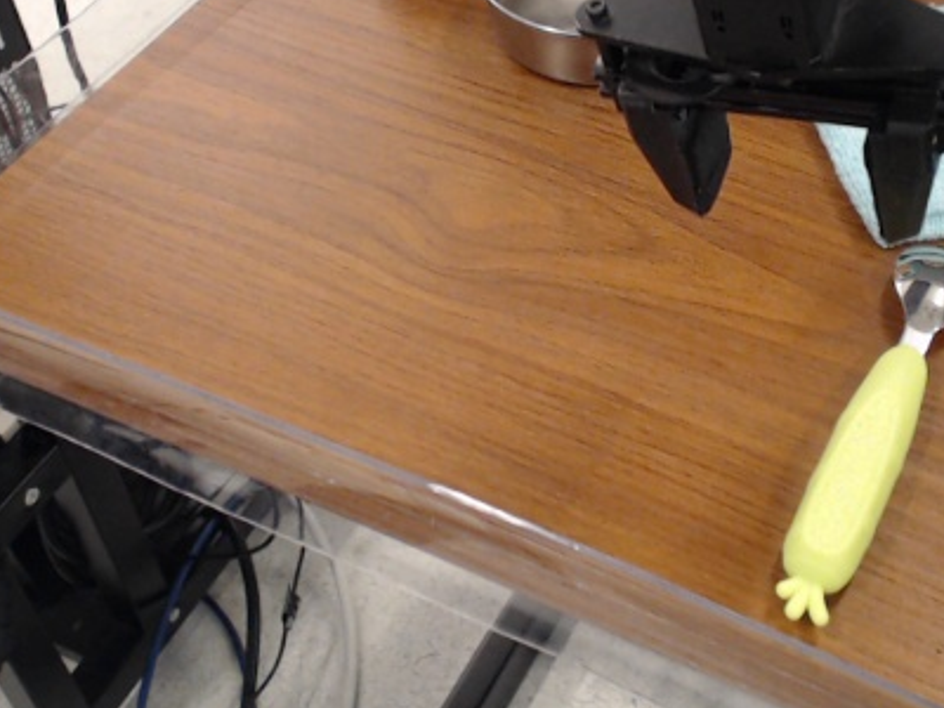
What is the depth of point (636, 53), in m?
0.36
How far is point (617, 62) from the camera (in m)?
0.36
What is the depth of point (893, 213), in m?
0.36
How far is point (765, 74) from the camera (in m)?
0.33
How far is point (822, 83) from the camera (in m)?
0.35
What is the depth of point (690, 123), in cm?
37.0
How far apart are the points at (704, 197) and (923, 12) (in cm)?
8.6
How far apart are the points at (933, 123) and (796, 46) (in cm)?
3.8
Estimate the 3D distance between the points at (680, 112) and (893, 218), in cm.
6.1
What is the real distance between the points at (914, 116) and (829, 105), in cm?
2.3
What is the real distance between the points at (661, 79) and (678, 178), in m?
0.03
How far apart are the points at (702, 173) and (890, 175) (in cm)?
5.7
